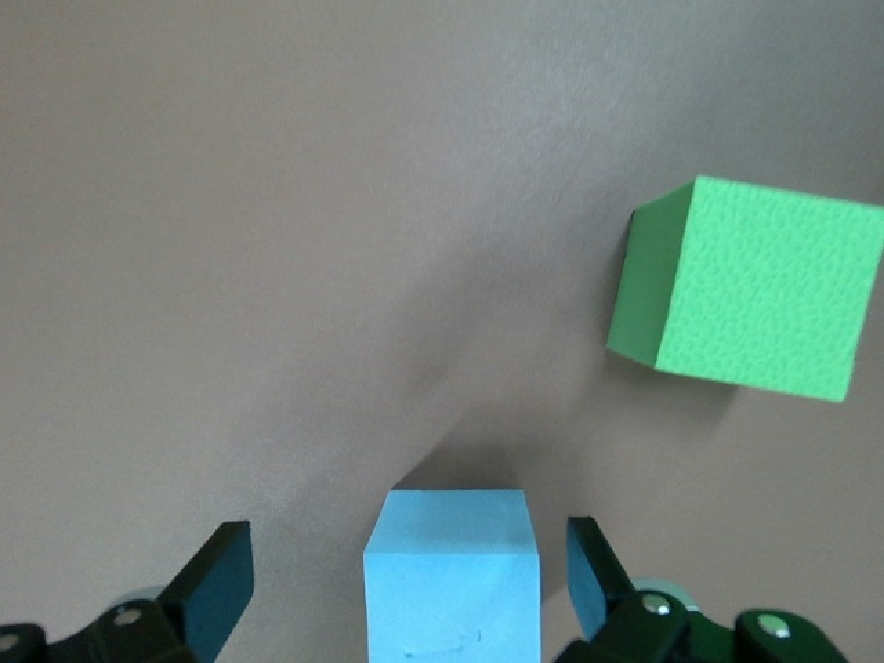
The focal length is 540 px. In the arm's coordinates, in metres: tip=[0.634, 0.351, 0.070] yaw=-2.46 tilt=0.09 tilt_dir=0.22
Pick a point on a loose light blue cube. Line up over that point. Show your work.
Loose light blue cube: at (448, 575)
Going straight down, the gripper lands at: (431, 457)
Offset right in the picture: about 0.010 m
Offset up in the picture: about -0.021 m
Picture right, in the arm's axes = (cos(yaw), sin(yaw)) = (cos(-2.46), sin(-2.46)) = (-0.777, -0.630)
Picture up, in the arm's axes = (-sin(yaw), cos(yaw)) = (0.630, -0.777)
Move = offset right * picture right + offset up * picture up = 0.010 * (-0.777, -0.630) + (-0.021) * (0.630, -0.777) = (-0.021, 0.010) m
Goal = tip + move = (0.634, 0.351) + (-0.021, 0.010) = (0.613, 0.361) m
Distance to move = sqrt((-0.021)^2 + 0.010^2) = 0.023 m
Lined up to begin with (within 0.02 m)? 0.023 >= 0.02, so no
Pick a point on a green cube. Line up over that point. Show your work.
Green cube: at (746, 285)
Going straight down, the gripper lands at: (431, 457)
Offset right in the picture: about 0.103 m
Offset up in the picture: about 0.073 m
Picture right, in the arm's axes = (cos(yaw), sin(yaw)) = (cos(-2.46), sin(-2.46)) = (-0.777, -0.630)
Picture up, in the arm's axes = (-sin(yaw), cos(yaw)) = (0.630, -0.777)
Move = offset right * picture right + offset up * picture up = 0.103 * (-0.777, -0.630) + 0.073 * (0.630, -0.777) = (-0.034, -0.122) m
Goal = tip + move = (0.634, 0.351) + (-0.034, -0.122) = (0.600, 0.229) m
Distance to move = sqrt((-0.034)^2 + (-0.122)^2) = 0.127 m
Lined up to begin with (within 0.02 m)? 0.127 >= 0.02, so no
